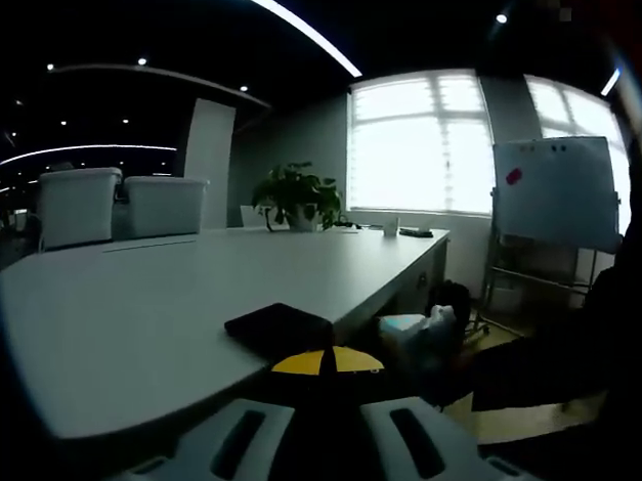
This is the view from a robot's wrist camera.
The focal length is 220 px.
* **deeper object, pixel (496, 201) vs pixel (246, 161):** Pixel (246, 161)
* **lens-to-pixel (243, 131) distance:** 4.10 m
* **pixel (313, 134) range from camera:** 3.01 m
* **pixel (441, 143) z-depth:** 1.95 m
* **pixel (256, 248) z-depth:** 0.49 m
